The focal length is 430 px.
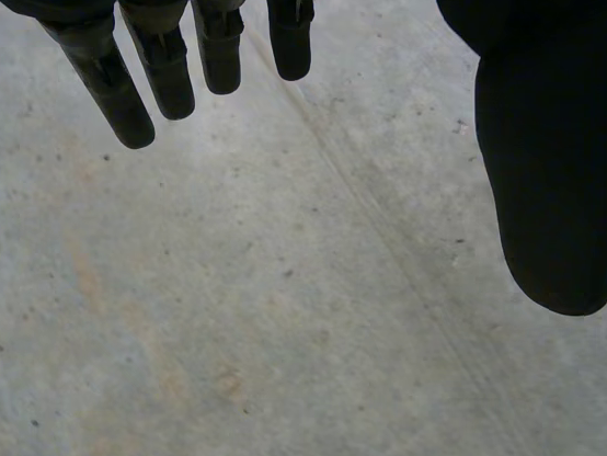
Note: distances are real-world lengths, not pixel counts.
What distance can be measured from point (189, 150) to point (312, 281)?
24.2 centimetres

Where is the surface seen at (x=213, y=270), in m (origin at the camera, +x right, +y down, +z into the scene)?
(-0.108, 0.051, 0.513)

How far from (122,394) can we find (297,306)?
0.212 meters

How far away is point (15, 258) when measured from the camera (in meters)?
0.509

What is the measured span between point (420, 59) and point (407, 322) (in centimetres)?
40.4

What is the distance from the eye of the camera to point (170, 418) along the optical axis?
0.446 m

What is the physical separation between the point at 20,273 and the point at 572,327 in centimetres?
65.6

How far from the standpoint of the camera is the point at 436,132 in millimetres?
606

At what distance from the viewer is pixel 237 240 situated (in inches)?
20.81

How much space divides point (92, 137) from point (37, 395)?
327 mm

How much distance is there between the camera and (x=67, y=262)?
0.510 metres

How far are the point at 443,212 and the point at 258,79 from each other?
0.323 m

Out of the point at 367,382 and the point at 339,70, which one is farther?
the point at 339,70

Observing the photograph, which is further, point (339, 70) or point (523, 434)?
point (339, 70)

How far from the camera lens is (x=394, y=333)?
490 millimetres

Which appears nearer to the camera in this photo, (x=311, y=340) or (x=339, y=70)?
(x=311, y=340)

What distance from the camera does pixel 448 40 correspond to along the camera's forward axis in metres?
0.677

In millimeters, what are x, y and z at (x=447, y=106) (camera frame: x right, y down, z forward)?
(208, -174, 624)

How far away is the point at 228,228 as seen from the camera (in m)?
0.534

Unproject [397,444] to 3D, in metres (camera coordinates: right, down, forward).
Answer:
(0.099, 0.229, 0.444)

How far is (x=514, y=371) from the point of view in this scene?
1.570 feet
